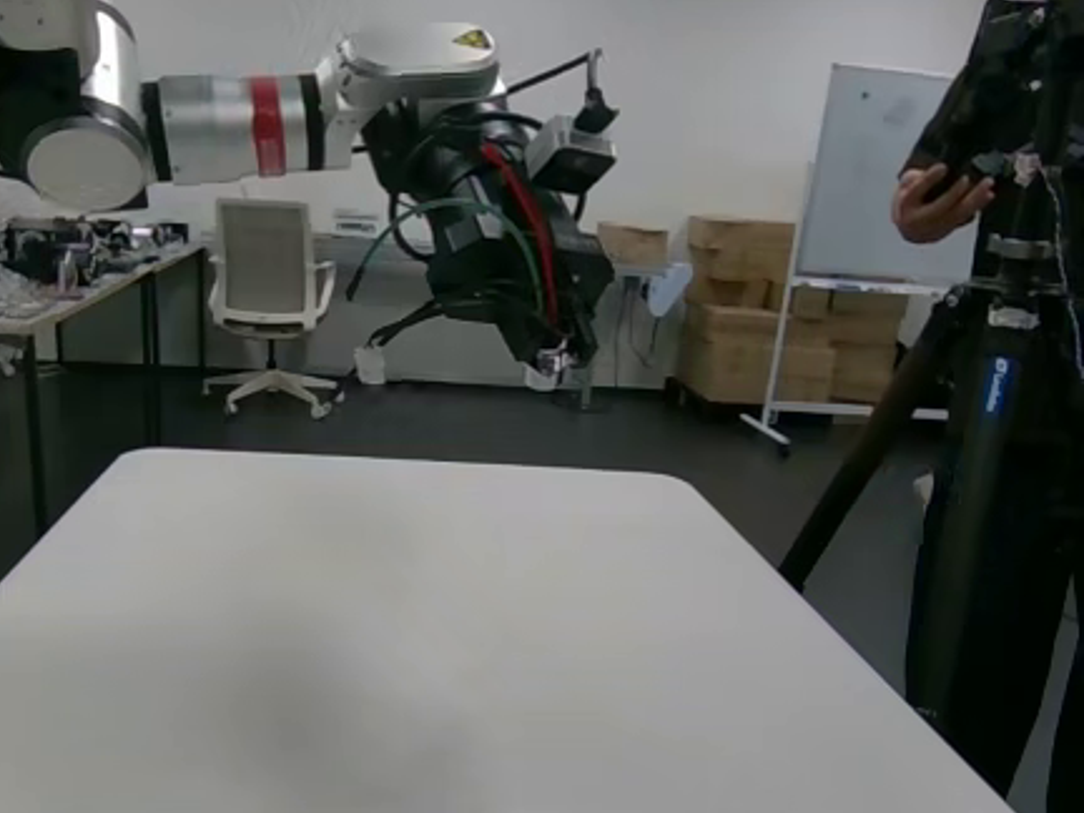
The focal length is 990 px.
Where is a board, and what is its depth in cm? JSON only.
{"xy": [869, 134], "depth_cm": 432.0}
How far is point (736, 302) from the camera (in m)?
5.00
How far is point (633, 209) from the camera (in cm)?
496.0
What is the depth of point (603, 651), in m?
0.78
